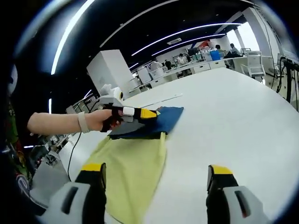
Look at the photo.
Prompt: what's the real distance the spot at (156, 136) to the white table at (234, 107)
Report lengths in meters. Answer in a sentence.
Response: The spot at (156, 136) and the white table at (234, 107) sit about 0.25 m from each other.

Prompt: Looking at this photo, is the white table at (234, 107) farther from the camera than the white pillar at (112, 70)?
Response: no

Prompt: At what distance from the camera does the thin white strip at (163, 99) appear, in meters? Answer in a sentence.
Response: The distance between the lens and the thin white strip at (163, 99) is 0.56 m.

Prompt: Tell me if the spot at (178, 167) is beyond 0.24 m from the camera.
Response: no

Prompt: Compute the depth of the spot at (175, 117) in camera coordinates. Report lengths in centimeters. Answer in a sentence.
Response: Relative to the camera, the spot at (175, 117) sits at a depth of 31 cm.

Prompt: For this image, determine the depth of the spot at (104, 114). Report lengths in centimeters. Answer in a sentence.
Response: Looking through the camera, the spot at (104, 114) is about 25 cm away.

